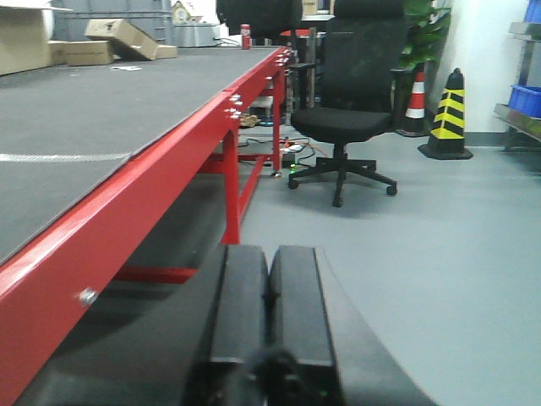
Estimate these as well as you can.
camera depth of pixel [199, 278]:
0.10 meters
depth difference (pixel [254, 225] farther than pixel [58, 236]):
1.67 meters
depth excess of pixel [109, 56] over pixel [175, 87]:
0.62 meters
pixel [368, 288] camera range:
1.60 meters
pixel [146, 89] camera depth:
1.27 meters
